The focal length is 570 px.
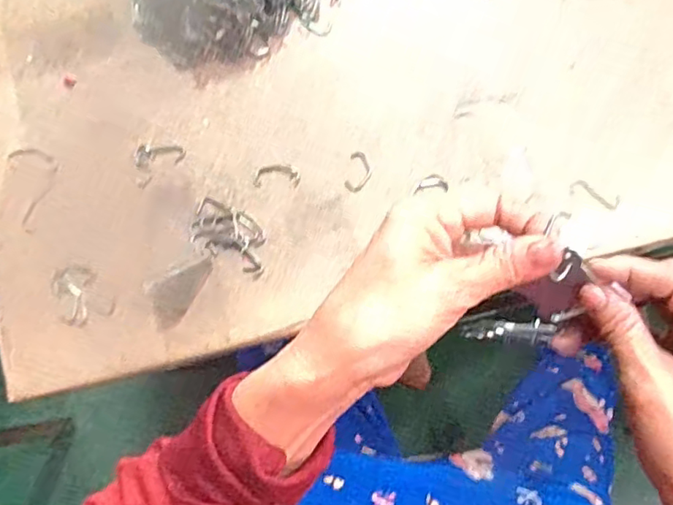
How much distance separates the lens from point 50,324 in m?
0.463

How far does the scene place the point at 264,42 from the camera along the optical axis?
1.552 ft

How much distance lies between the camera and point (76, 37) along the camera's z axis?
1.671ft

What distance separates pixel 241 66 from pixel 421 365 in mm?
631

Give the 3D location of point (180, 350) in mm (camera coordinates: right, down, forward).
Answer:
(-111, 73, 444)

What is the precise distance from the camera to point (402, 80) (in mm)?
451

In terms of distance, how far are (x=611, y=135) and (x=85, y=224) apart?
411 millimetres

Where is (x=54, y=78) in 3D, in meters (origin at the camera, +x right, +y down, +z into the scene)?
(-0.222, -0.141, 0.503)

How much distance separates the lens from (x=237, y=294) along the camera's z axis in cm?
44.1

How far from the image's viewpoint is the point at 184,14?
1.514ft

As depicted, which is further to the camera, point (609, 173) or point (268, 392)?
point (609, 173)

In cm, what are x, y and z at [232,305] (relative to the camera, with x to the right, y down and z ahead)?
(-7.4, 4.0, 44.1)

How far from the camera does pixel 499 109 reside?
430 mm

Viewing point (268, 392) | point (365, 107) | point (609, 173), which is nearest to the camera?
point (268, 392)

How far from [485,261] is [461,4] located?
0.301 m

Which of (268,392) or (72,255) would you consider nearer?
(268,392)

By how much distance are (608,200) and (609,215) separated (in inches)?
0.48

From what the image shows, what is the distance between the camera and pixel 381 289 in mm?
237

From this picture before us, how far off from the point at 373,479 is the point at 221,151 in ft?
0.999

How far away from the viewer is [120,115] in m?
0.487

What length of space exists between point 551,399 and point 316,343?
0.511 meters

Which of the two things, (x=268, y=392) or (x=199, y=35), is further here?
(x=199, y=35)

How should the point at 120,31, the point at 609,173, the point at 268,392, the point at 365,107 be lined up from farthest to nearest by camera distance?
1. the point at 120,31
2. the point at 365,107
3. the point at 609,173
4. the point at 268,392
